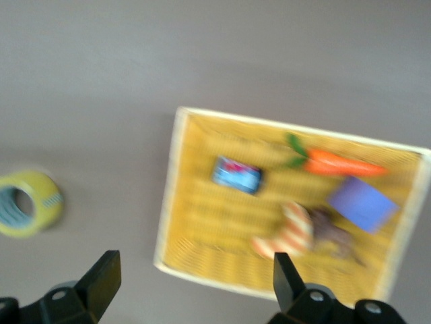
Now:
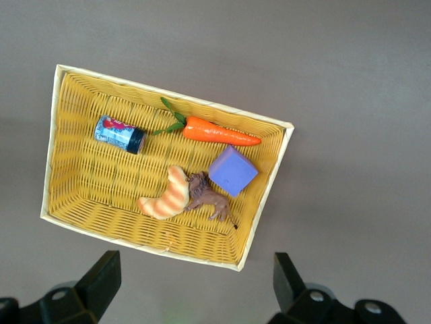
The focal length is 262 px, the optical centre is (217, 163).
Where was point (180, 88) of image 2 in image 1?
[295, 121]
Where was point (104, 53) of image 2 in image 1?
[215, 91]
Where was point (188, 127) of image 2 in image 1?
[310, 160]
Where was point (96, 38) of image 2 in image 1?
[207, 77]
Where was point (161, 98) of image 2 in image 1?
[287, 134]
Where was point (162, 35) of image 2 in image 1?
[276, 68]
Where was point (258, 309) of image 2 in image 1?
out of view
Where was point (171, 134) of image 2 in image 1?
[287, 169]
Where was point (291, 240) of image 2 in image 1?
[420, 275]
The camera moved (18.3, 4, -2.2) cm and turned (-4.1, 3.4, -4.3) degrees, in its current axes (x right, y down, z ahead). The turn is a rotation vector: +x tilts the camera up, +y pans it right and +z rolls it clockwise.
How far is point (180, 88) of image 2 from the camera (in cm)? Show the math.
Match in image 1: (295, 121)
Lens distortion: small
Without the rotation = (295, 121) rotated by (4.1, -3.4, 4.3) degrees = (283, 108)
Shift in x = 283 - 180 = 103 px
Pixels from centre = 283 - 217 = 66 px
Depth = (focal length * move right - pixels from centre * move ahead) / shift = (262 * 18.3 - 66 * (-2.2)) / 103 = (4794.6 - (-145.2)) / 103 = 4939.8 / 103 = 48.0 cm
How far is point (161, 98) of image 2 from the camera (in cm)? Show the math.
Match in image 1: (287, 134)
Lens distortion: small
Without the rotation = (287, 134) rotated by (4.1, -3.4, 4.3) degrees = (274, 120)
Shift in x = 274 - 161 = 113 px
Pixels from centre = 274 - 217 = 57 px
Depth = (focal length * move right - pixels from centre * move ahead) / shift = (262 * 18.3 - 57 * (-2.2)) / 113 = (4794.6 - (-125.4)) / 113 = 4920 / 113 = 43.5 cm
